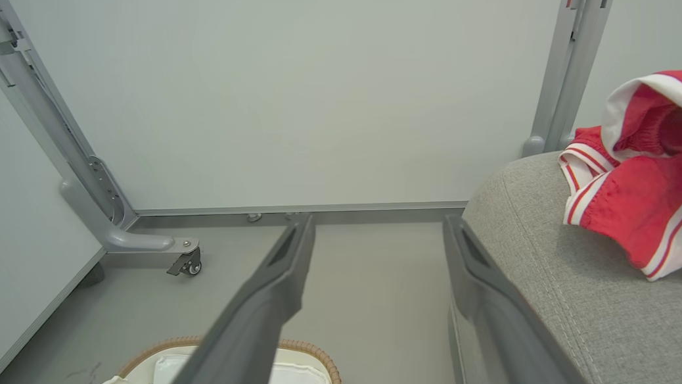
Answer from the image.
what is distance between the seat at (603, 330) and the clothing at (676, 179) 0.121 m.
Relative to the camera, is the seat at (603, 330) nearer than the point at (90, 143)? Answer yes or no. Yes.
What is the distance between the camera and the point at (368, 252)? 0.746 m.
Given the point at (535, 100) and the clothing at (676, 179), return the one closer to the camera. The clothing at (676, 179).
